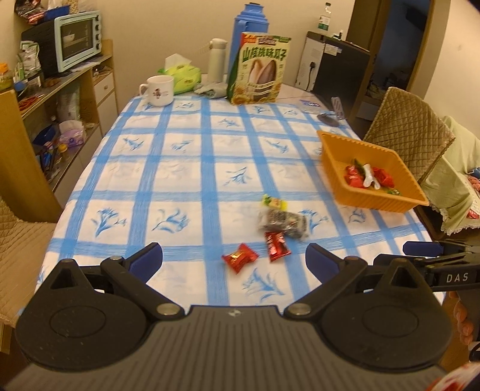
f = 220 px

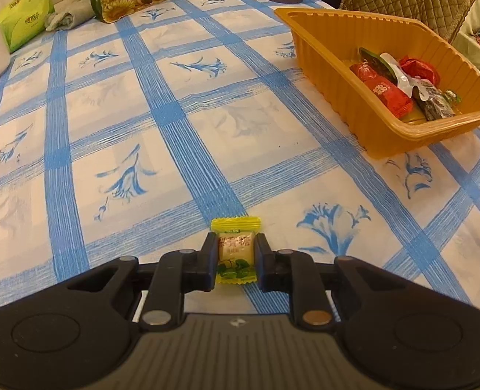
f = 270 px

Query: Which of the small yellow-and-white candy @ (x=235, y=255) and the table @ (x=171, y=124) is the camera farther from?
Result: The table.
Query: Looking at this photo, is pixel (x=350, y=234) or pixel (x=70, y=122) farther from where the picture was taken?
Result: Pixel (x=70, y=122).
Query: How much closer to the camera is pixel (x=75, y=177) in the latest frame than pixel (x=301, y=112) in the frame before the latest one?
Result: 54.4cm.
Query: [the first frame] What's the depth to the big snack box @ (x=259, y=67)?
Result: Roughly 62.9cm.
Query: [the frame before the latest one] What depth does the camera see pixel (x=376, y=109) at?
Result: Roughly 281.8cm.
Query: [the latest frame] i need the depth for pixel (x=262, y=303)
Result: Roughly 16.2cm.
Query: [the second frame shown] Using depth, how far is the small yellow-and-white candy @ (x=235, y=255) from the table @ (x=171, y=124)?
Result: Roughly 14.8cm.
